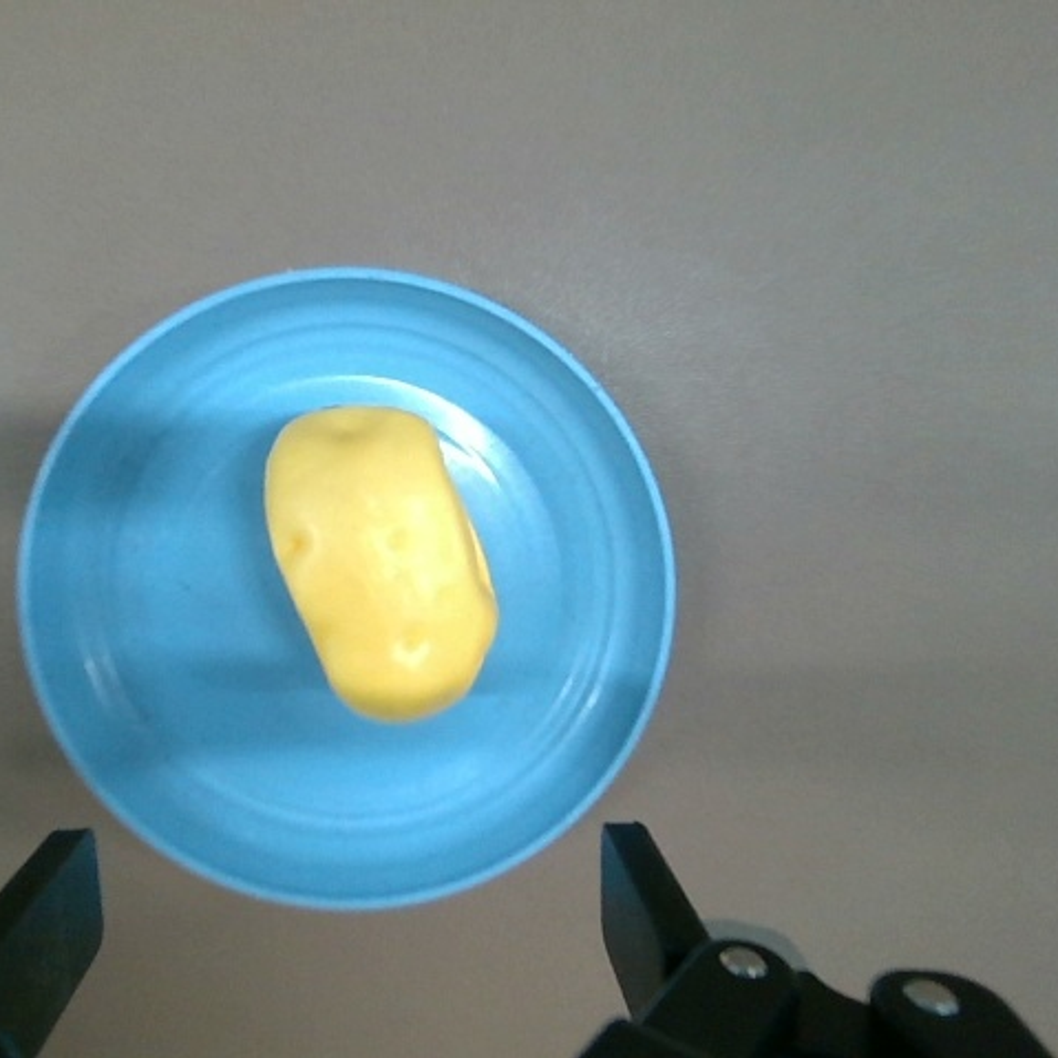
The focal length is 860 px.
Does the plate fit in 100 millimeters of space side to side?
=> No.
